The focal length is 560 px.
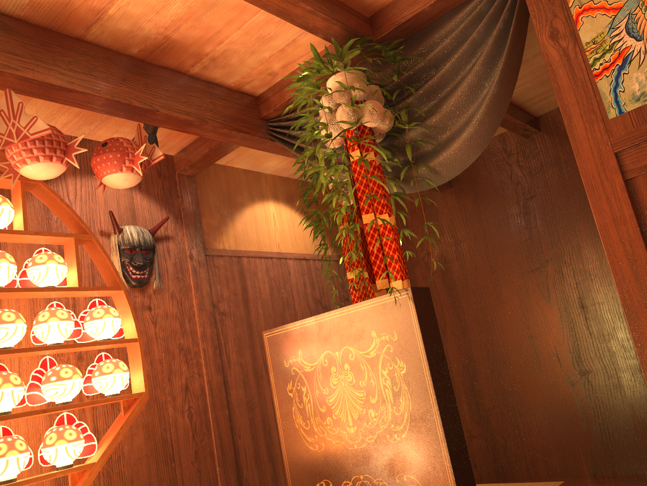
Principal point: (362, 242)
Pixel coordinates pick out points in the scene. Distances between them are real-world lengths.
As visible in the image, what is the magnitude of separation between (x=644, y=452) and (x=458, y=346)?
1.46 meters

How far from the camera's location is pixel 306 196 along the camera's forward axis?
3.42 m

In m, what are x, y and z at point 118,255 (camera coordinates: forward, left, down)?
(2.99, 1.31, 0.07)

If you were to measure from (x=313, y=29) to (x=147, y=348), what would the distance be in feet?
6.12

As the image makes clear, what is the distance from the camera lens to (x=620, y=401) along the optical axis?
3.69 meters

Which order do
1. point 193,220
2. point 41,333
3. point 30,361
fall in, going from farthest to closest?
point 193,220, point 30,361, point 41,333

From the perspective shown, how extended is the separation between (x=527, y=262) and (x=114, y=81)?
3.00 metres

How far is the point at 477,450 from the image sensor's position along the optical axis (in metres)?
4.31

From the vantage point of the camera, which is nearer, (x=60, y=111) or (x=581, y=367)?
(x=60, y=111)

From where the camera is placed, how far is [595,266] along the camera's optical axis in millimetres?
3833

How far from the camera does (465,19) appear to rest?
7.55 feet

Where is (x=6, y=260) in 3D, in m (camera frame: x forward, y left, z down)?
(2.01, 1.29, 0.06)

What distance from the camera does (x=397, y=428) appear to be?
6.87 feet

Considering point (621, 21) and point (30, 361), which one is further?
point (30, 361)

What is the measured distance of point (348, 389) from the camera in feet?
7.33

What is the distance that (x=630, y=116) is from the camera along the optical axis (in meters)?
1.84

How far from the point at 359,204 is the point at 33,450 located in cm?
179

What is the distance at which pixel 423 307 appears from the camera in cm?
214

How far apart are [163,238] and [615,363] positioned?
9.86ft

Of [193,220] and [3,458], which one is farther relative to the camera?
[193,220]

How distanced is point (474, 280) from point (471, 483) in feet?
8.15

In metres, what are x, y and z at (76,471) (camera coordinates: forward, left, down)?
(1.99, 1.02, 0.81)

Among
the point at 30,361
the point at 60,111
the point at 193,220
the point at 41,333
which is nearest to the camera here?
the point at 41,333
